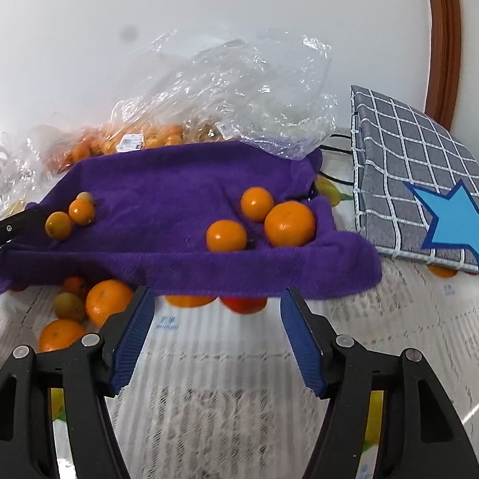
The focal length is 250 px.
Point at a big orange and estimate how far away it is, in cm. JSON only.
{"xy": [290, 224], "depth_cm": 19.1}
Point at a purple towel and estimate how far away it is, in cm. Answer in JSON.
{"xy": [157, 199], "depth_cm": 29.4}
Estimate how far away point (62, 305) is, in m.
0.165
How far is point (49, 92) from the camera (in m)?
0.428
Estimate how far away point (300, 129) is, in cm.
29.8
